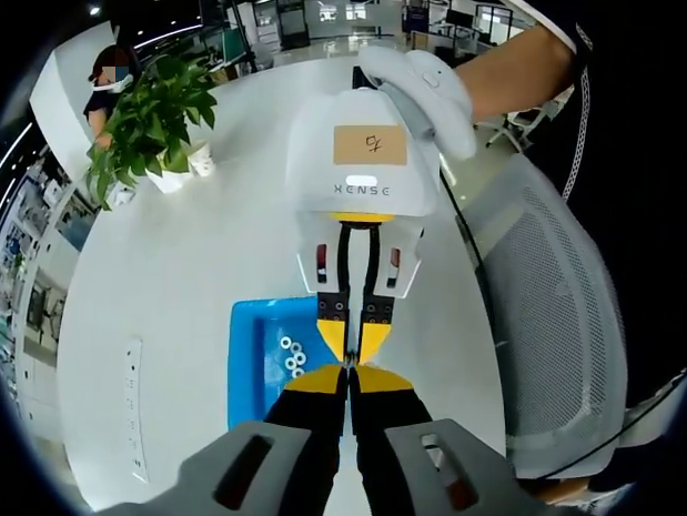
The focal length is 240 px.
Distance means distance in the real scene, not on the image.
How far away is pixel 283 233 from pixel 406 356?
0.861ft

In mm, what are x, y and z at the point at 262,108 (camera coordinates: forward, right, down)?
(685, -294, -542)

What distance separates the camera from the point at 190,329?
0.297m

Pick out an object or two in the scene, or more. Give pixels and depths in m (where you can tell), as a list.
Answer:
- grey mesh chair (553, 314)
- container (253, 371): 0.258 m

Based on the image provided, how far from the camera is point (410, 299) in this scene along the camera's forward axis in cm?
30.0

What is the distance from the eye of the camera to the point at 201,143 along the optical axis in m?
0.438

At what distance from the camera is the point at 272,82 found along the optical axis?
2.902ft

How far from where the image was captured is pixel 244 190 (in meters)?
0.441

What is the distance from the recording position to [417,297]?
11.79 inches

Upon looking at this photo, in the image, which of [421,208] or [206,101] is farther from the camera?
[206,101]

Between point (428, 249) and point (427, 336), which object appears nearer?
point (427, 336)

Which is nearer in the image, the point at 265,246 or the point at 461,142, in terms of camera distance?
the point at 461,142

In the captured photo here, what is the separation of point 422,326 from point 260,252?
0.868 ft

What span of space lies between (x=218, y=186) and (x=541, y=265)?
2.040ft

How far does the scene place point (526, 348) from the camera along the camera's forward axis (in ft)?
0.742

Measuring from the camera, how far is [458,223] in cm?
36.4

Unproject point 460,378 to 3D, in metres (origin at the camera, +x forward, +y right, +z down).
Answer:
(0.238, 0.145, 0.151)

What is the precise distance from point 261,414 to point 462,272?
33.6 cm
